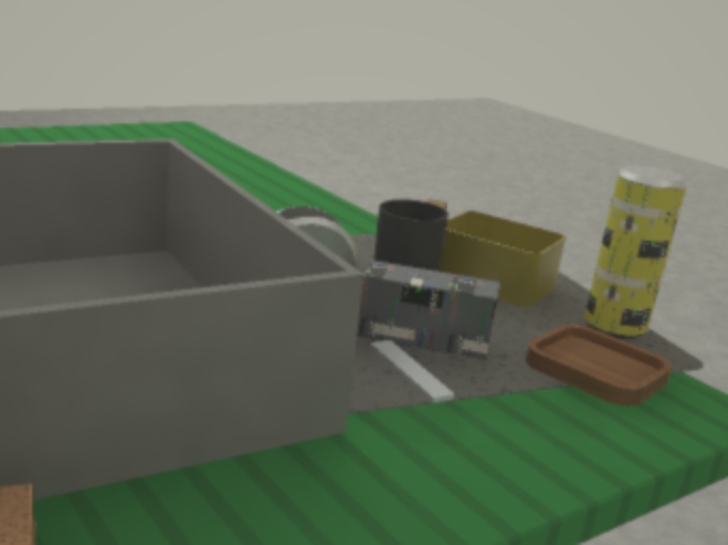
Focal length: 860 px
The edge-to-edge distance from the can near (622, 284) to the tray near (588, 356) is 2.6 centimeters.
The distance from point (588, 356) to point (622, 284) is 7.4 centimeters.
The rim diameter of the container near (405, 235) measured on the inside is 5.8 centimeters.
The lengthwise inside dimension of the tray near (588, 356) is 8.2 centimeters.
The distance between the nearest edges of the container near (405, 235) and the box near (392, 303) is 6.1 centimeters.
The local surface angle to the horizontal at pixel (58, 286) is 0 degrees.
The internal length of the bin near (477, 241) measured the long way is 9.8 centimeters.
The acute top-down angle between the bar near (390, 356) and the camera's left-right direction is 61 degrees.
